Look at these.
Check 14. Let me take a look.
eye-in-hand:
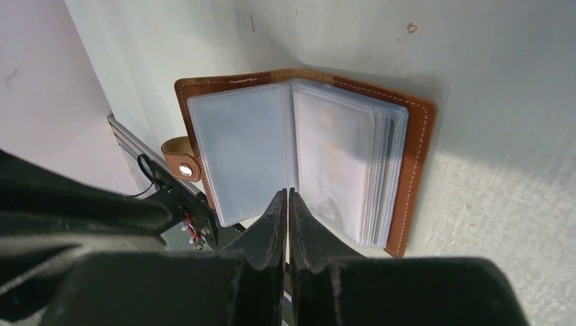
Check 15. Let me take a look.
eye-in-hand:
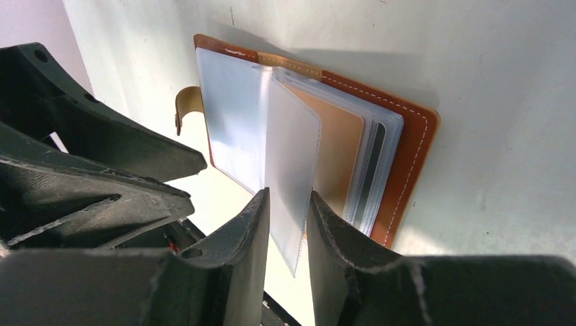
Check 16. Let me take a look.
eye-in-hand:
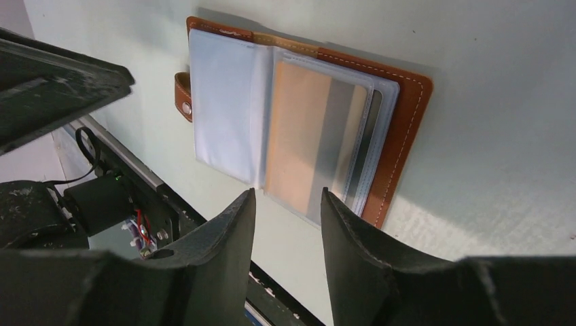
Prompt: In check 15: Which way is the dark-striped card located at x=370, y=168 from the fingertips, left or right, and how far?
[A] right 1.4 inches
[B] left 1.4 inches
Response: A

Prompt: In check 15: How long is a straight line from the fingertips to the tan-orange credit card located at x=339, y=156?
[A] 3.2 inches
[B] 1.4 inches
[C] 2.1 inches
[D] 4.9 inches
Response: B

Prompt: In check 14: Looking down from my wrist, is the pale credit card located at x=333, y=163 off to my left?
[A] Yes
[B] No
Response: B

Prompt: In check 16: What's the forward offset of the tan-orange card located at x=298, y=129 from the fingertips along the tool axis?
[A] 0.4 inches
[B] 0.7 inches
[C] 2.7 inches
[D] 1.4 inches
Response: D

